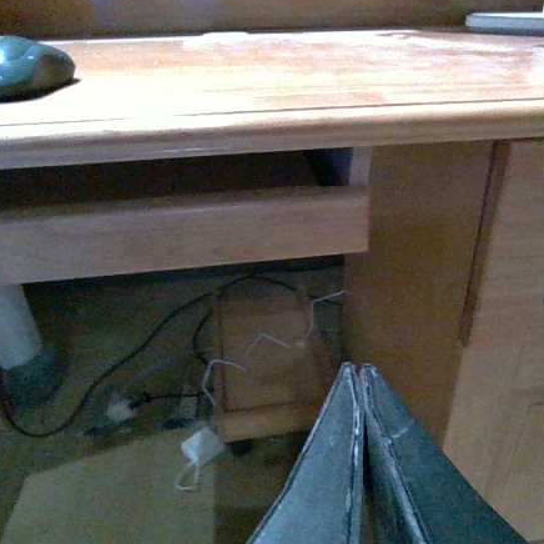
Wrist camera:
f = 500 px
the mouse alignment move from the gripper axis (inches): 9 left and 1 up
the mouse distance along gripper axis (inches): 12
